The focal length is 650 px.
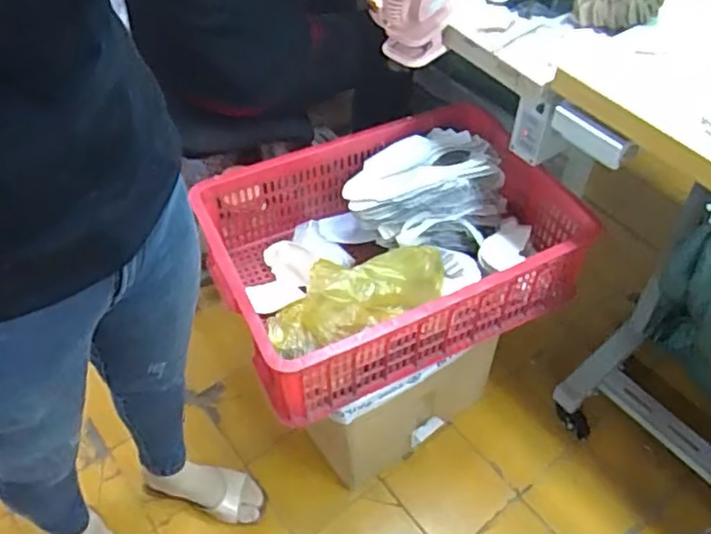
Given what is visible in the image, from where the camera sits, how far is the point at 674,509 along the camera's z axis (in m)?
1.30

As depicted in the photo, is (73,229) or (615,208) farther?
(615,208)

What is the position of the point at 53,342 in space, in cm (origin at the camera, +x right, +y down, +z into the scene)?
(-26.6, 6.6, 58.3)

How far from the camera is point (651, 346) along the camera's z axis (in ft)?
4.82

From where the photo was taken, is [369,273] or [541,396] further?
[541,396]

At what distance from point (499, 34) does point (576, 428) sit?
0.83m

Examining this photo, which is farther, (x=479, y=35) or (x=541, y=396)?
(x=541, y=396)

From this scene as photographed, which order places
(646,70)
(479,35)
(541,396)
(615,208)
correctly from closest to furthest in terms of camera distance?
(646,70)
(479,35)
(541,396)
(615,208)

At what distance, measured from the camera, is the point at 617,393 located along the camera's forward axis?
4.427 feet

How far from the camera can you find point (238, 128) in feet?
3.96

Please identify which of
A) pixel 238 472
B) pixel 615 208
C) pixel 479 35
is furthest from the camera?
pixel 615 208

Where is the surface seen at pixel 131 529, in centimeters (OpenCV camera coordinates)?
(-42.5, 49.9, 126.0)

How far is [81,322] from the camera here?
1.973 ft

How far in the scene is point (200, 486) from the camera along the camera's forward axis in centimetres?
127.2

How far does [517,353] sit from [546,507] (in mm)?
359

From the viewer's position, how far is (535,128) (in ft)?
3.41

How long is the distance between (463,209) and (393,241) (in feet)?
0.46

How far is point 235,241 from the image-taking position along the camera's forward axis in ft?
4.26

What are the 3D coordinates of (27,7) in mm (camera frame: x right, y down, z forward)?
(-217, -172, 434)

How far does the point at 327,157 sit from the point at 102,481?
77.6 cm

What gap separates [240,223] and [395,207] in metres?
0.33

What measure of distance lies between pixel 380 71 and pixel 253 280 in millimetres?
563

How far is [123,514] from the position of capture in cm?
127.7
